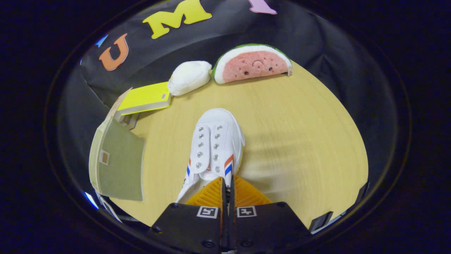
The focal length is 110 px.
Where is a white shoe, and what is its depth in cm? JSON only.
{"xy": [218, 137], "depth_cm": 16.3}
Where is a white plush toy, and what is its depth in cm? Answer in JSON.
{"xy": [190, 77], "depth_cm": 34.0}
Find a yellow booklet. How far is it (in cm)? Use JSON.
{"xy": [148, 98], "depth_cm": 37.6}
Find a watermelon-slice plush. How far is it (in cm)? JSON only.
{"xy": [251, 61], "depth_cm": 28.8}
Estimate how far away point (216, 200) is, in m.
0.085
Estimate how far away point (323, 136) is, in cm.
20.5
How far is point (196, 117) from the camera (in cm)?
32.6
